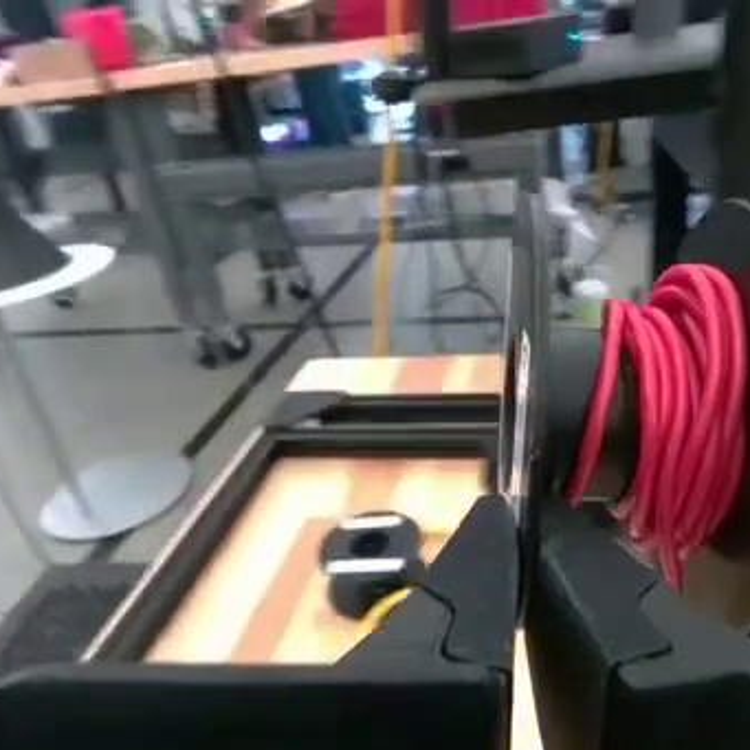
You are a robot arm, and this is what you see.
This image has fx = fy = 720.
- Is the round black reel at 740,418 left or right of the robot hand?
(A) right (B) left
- (A) right
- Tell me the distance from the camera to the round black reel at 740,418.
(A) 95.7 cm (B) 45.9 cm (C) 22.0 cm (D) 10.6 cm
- (D) 10.6 cm
